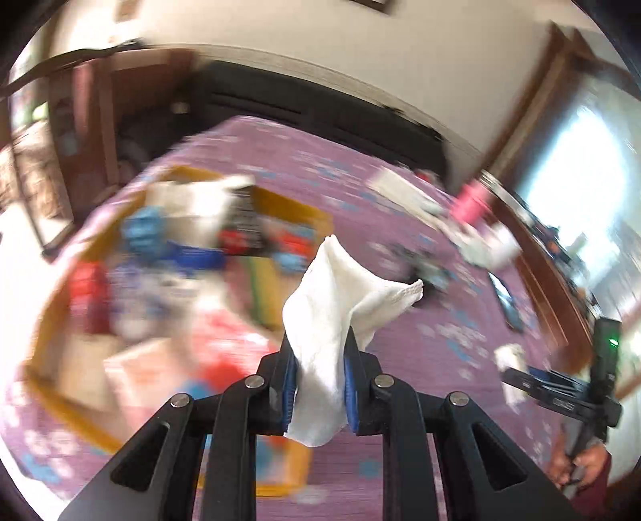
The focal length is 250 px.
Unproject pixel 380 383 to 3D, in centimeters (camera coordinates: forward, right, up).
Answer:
(7.4, 2.0, -3.8)

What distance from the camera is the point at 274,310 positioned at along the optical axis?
0.731 feet

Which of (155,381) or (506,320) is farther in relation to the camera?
(506,320)

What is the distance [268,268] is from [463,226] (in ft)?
1.720

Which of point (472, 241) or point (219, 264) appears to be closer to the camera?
point (219, 264)

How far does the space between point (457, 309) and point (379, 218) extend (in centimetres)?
22.3

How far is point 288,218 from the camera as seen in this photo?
1.099 ft

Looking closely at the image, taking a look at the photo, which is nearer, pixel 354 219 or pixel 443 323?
pixel 443 323

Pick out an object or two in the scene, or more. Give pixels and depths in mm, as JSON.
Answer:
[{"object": "yellow-rimmed box", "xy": [309, 219], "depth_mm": 328}, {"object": "white cloth", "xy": [335, 309], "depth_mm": 121}]

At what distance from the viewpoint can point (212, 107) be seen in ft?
3.829

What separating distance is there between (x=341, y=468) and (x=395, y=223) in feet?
1.418

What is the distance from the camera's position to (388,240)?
0.416 metres

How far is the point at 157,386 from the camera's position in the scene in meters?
0.127

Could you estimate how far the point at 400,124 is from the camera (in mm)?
1349

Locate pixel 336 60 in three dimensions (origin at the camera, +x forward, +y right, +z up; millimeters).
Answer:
(1193, 115, 1383)

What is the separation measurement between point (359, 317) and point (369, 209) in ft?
1.244

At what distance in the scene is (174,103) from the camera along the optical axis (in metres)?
1.087

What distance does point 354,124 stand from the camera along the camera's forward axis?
132.9 cm
